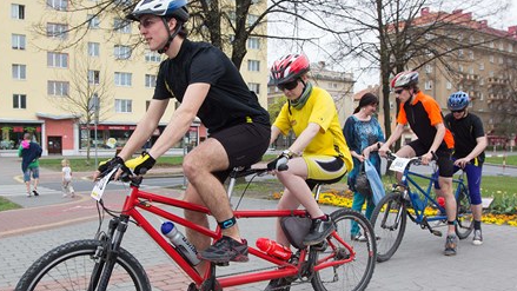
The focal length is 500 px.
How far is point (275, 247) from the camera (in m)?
3.871
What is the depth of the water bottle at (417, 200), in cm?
634.4
